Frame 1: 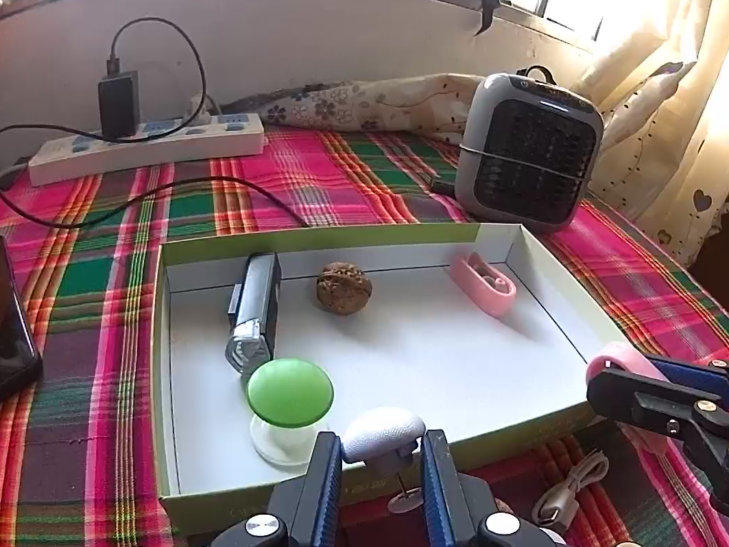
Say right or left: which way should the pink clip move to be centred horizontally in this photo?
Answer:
Left.
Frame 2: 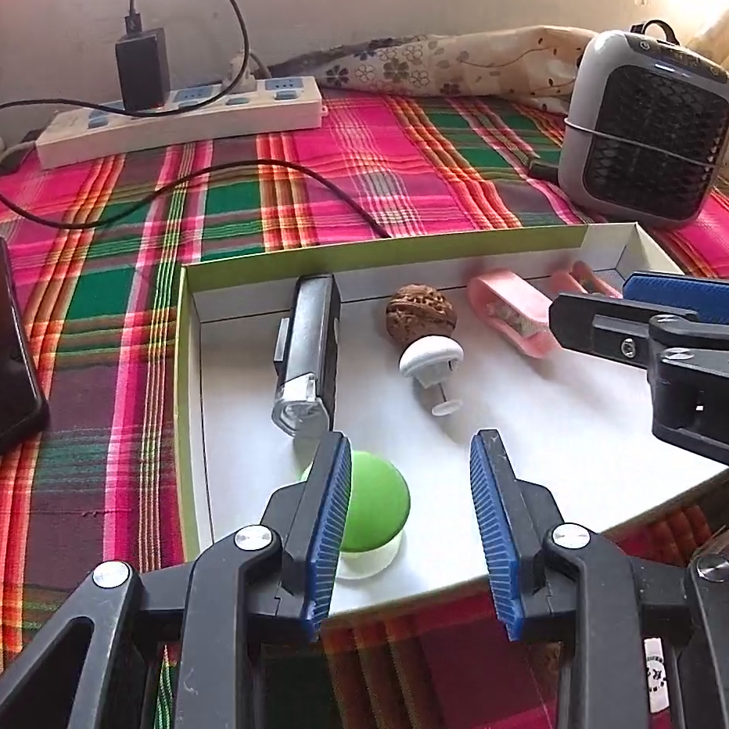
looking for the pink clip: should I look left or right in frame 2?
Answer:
Right.
